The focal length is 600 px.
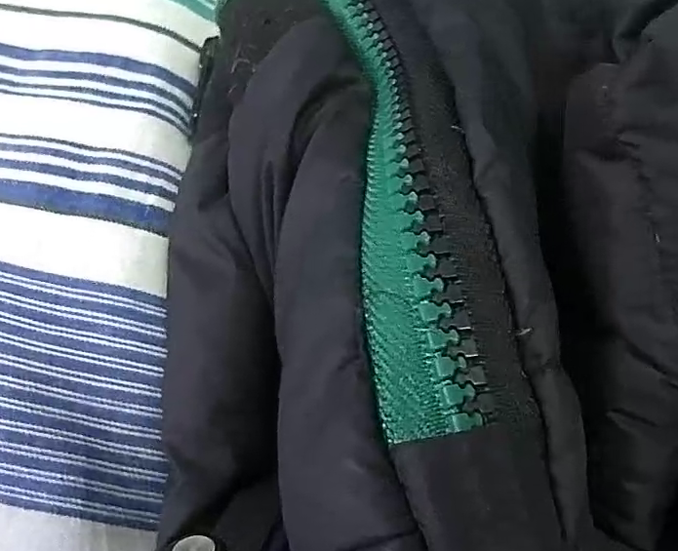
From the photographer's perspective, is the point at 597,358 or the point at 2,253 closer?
the point at 597,358

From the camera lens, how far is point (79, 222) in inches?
5.54

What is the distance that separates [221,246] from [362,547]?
0.196 ft

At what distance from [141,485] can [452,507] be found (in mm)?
81

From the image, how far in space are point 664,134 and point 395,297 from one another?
0.202ft

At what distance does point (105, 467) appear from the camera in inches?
4.81

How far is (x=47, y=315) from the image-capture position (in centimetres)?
13.1

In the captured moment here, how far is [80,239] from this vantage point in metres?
0.139

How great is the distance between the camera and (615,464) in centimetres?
9.2

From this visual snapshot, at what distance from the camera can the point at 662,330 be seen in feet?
0.307

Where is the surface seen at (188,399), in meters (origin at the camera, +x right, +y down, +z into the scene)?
(-0.028, 0.021, 0.106)

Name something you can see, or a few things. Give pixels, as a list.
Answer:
- green zipper (407, 217)

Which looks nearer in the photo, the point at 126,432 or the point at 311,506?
the point at 311,506

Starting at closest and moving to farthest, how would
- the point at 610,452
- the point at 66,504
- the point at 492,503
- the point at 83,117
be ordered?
1. the point at 492,503
2. the point at 610,452
3. the point at 66,504
4. the point at 83,117

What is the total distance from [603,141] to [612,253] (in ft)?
0.068

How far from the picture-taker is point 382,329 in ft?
0.254

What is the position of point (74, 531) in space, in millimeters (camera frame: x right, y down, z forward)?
(-60, 52, 115)

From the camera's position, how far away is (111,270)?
138mm
